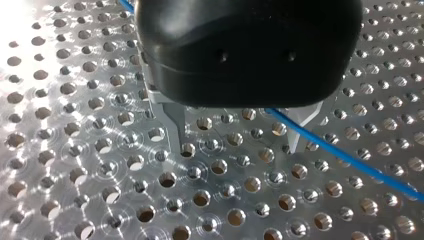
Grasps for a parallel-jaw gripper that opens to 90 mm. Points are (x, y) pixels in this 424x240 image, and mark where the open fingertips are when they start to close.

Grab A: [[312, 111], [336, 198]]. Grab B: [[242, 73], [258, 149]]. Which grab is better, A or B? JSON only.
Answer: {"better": "A", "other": "misses"}

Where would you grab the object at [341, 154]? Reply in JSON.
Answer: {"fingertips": [[320, 129], [328, 175]]}

